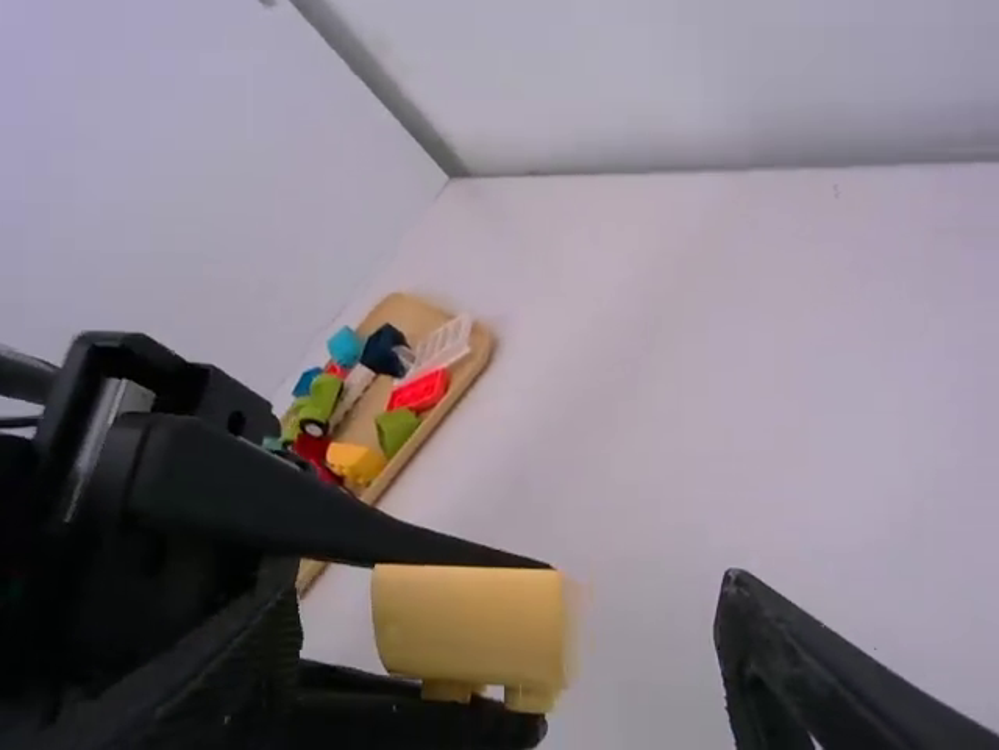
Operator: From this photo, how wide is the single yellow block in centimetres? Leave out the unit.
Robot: 3.3
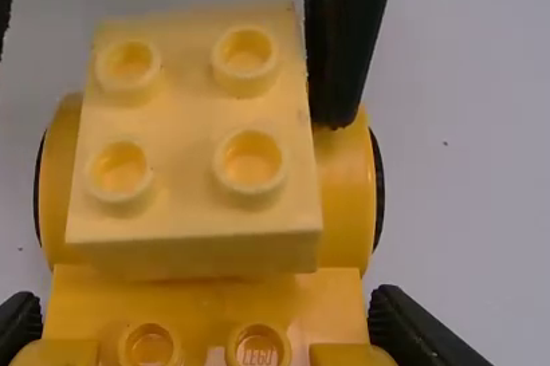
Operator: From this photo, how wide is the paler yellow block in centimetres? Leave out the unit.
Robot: 3.2
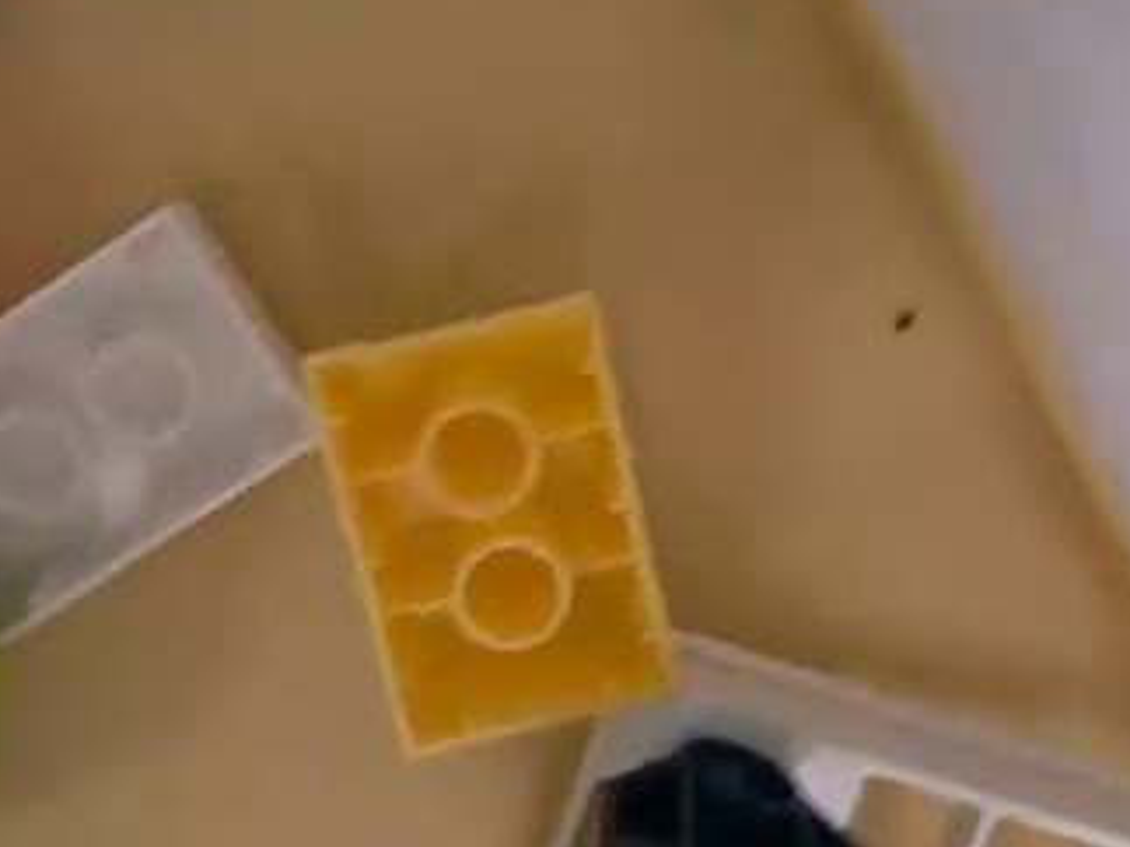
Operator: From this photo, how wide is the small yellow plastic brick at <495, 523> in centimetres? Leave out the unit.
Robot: 3.1
